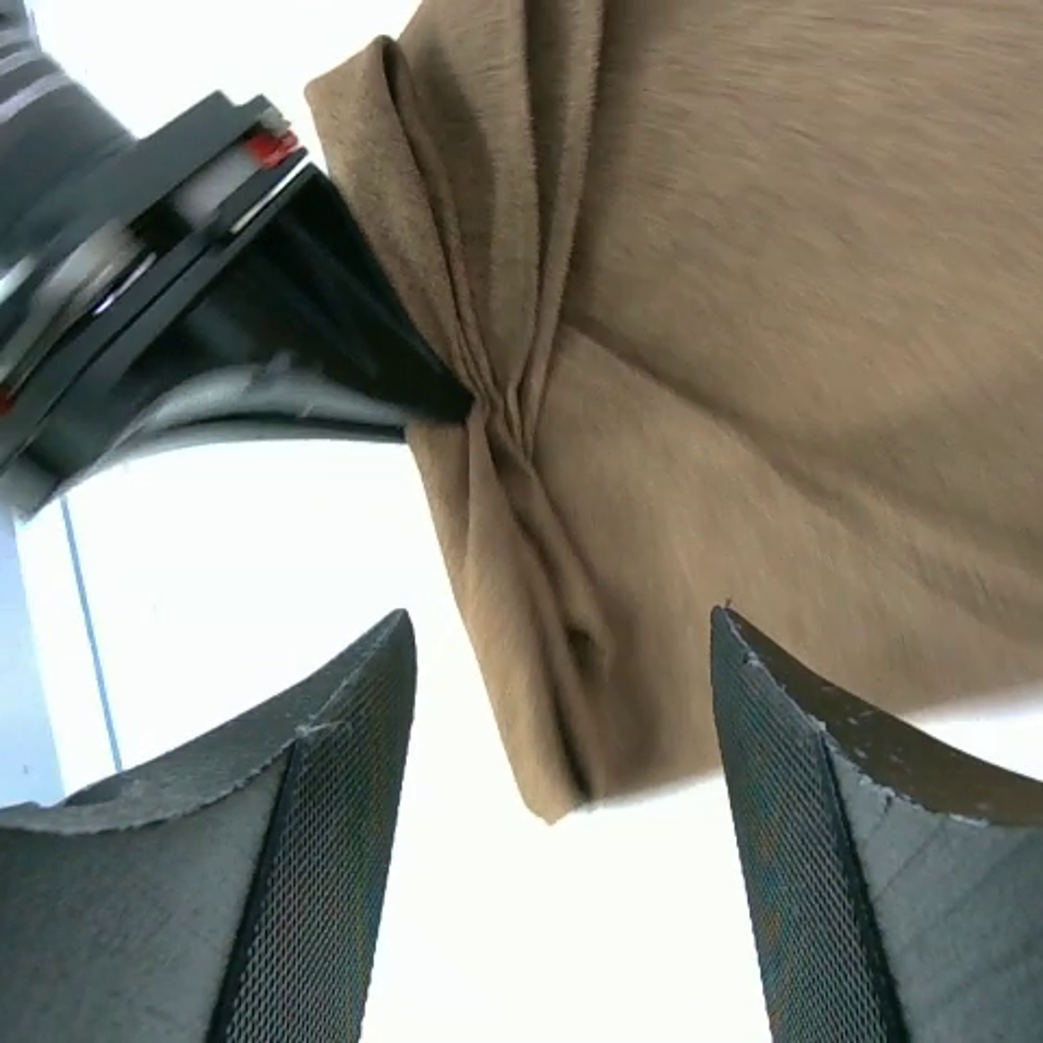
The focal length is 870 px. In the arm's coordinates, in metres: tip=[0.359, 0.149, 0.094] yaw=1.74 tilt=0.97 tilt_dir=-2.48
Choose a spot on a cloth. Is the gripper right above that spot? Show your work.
Cloth: pixel (850, 316)
Spot straight below the gripper: (751, 570)
Gap right in the picture: about 0.024 m
Gap up in the picture: about 0.063 m
Picture right, in the arm's axes = (cos(yaw), sin(yaw)) = (cos(1.74), sin(1.74)) = (-0.168, 0.986)
Picture up, in the arm's axes = (-sin(yaw), cos(yaw)) = (-0.986, -0.168)
Move = gap right * picture right + gap up * picture up = 0.024 * (-0.168, 0.986) + 0.063 * (-0.986, -0.168) = (-0.066, 0.013) m
Goal = tip + move = (0.359, 0.149) + (-0.066, 0.013) = (0.293, 0.162) m
Length of the move = sqrt((-0.066)^2 + 0.013^2) = 0.067 m
Lined up (within 0.02 m)? 0.067 >= 0.02, so no
